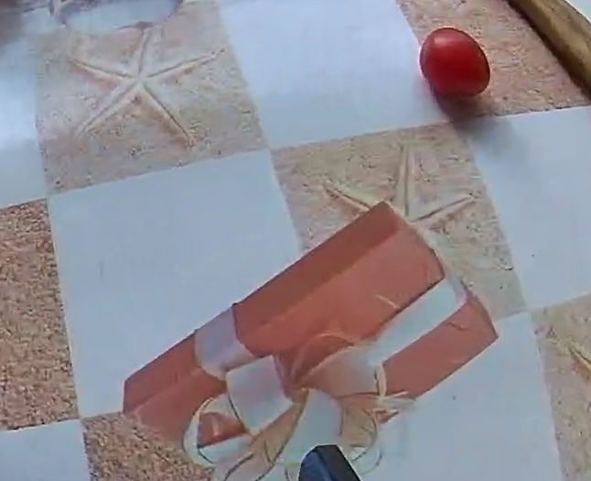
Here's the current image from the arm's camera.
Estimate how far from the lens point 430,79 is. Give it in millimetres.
~177 mm
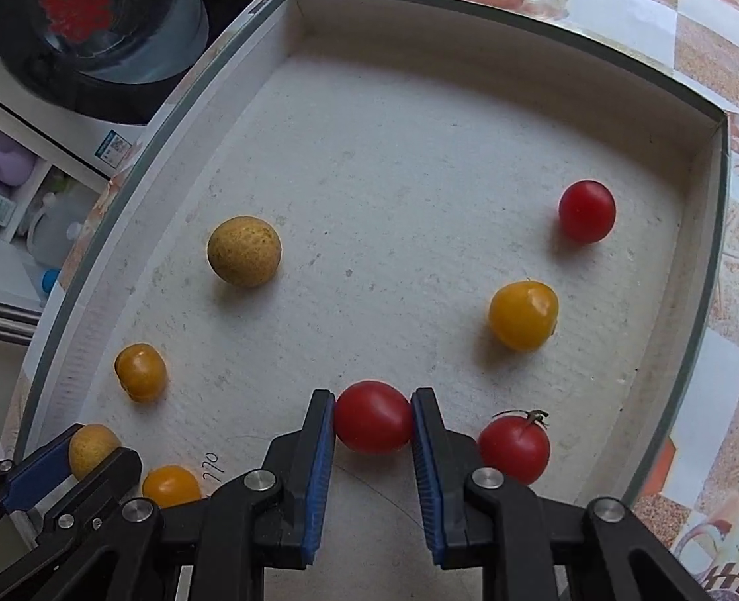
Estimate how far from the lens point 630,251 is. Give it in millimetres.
~126 mm
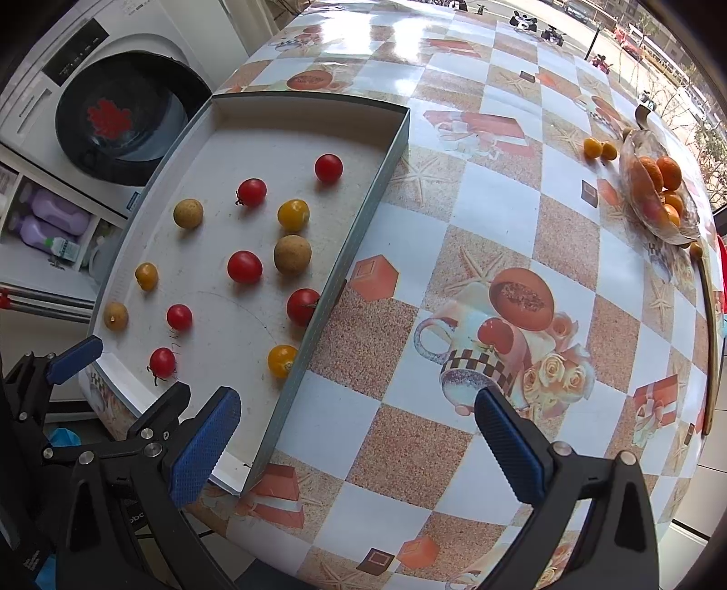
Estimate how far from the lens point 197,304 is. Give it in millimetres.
~191 mm
